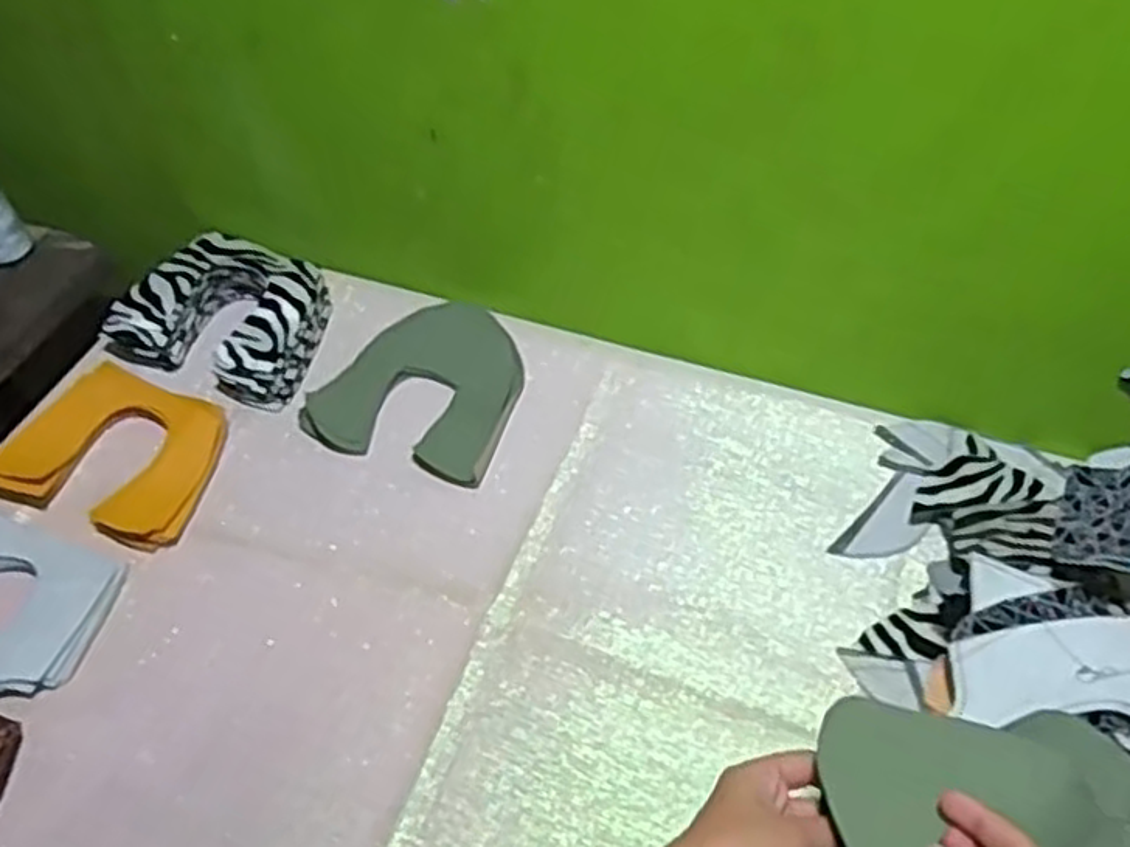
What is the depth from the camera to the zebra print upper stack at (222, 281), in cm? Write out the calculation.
Edge pixels: (116, 298), (310, 367)
Actual size parallel to the image plane ~ 17.3 cm
Size in the image = sqrt((310 - 116)**2 + (367 - 298)**2) = 206 px
Focal length ~ 990 px
Distance from the camera = focal length * actual size / size in the image = 990 * 17.3 / 206 = 83.1 cm
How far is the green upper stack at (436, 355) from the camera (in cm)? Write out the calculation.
Edge pixels: (306, 395), (496, 448)
Actual size parallel to the image plane ~ 16.1 cm
Size in the image = sqrt((496 - 306)**2 + (448 - 395)**2) = 197 px
Distance from the camera = focal length * actual size / size in the image = 990 * 16.1 / 197 = 80.9 cm
